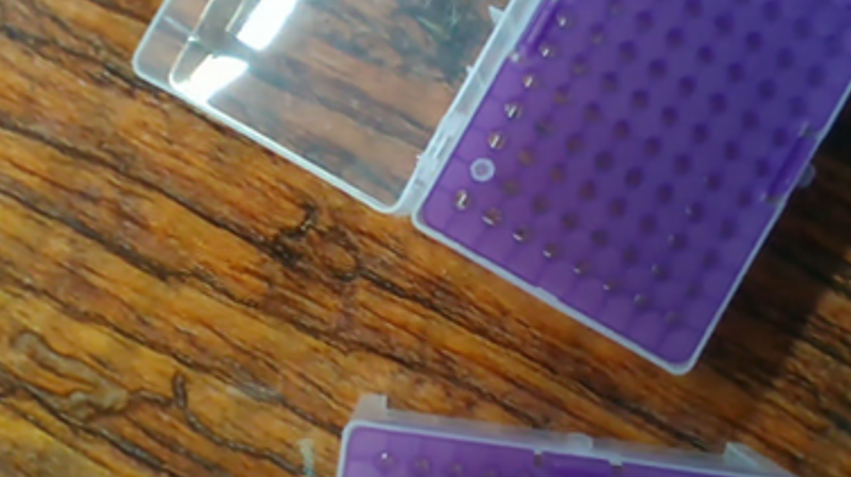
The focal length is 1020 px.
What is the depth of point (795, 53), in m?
0.26
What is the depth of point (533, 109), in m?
0.26
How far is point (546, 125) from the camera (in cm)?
26.0
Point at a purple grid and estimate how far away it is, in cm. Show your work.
Position in the image: (662, 102)
Endpoints: (538, 20), (803, 171)
Size in the image = √((803 - 538)² + (171 - 20)²) = 305 px
Physical size ≈ 7.8 cm
Depth = focal length × physical size / size in the image = 1020 × 7.8 / 305 = 26.1 cm
